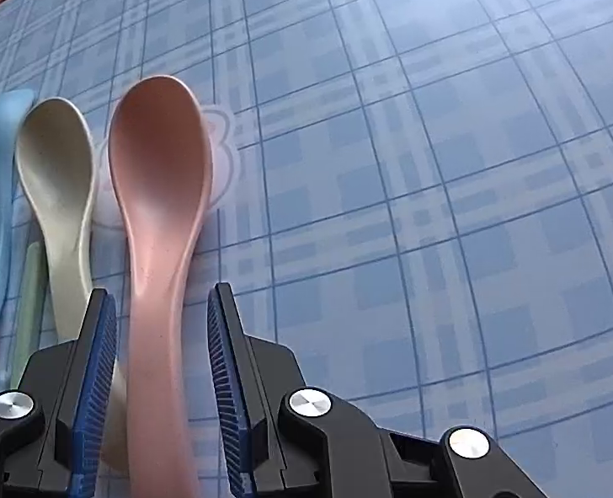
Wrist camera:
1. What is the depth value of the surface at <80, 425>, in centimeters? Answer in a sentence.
The depth of the surface at <80, 425> is 7.3 centimeters.
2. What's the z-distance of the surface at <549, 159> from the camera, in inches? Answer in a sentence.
The camera is separated from the surface at <549, 159> by 5.0 inches.
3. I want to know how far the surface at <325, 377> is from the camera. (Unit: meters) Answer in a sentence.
The surface at <325, 377> is at a depth of 0.126 meters.
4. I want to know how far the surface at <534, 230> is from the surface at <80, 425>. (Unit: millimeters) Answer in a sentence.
Between the surface at <534, 230> and the surface at <80, 425>, the distance is 109 millimeters.
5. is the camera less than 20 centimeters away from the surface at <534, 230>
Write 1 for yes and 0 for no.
1
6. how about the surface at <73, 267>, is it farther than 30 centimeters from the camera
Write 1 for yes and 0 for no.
0
